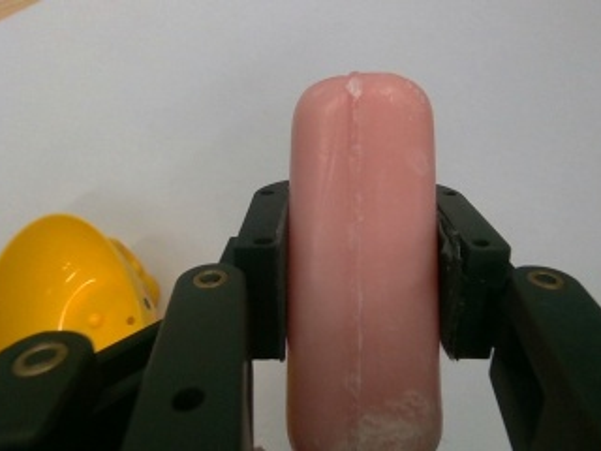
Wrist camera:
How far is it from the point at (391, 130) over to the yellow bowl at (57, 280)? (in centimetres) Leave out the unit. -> 18.8
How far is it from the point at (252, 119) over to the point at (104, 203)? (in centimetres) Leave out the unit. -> 10.5
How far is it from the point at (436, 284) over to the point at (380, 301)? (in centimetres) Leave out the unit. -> 1.5
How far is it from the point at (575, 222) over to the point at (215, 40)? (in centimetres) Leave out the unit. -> 26.5
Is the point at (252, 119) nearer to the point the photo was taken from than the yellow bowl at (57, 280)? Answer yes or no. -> no
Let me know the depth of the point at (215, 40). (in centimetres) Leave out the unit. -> 28.9
